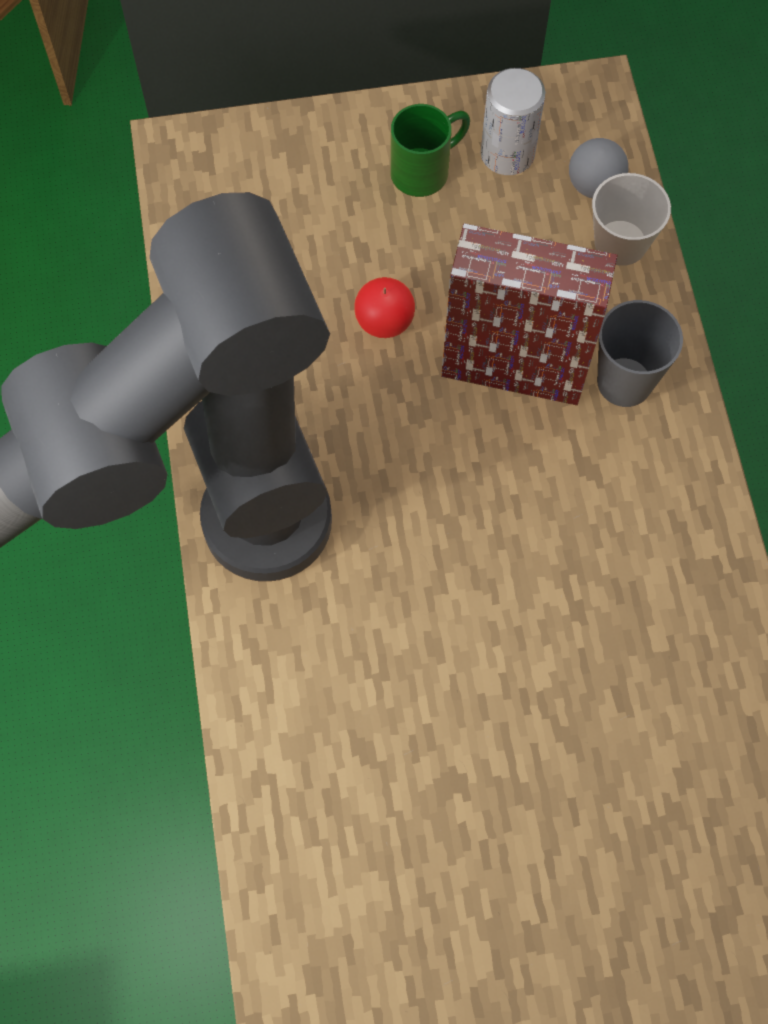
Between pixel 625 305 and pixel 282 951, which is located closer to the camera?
pixel 282 951

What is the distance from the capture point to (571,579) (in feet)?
4.925

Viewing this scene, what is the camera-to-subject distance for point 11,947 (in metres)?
2.015

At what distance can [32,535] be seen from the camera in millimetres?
2249

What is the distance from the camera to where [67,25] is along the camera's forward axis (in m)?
2.501

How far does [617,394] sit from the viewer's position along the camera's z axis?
154.6cm

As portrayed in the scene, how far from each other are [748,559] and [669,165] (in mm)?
1215

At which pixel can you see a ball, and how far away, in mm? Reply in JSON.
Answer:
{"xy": [596, 164], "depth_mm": 1620}

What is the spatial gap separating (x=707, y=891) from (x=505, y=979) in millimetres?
218

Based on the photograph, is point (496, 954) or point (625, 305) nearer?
point (496, 954)

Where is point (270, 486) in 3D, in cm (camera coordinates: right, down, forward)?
(-10.6, -2.4, 130.3)

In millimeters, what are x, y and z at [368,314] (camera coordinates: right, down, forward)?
(-17, -220, 1560)

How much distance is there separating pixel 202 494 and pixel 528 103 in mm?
574

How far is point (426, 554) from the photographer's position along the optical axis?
59.50 inches

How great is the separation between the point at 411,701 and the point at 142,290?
47.64 inches

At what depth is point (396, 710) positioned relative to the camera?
57.00 inches

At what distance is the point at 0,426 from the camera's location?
2.320m

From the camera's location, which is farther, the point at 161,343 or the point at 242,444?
the point at 242,444
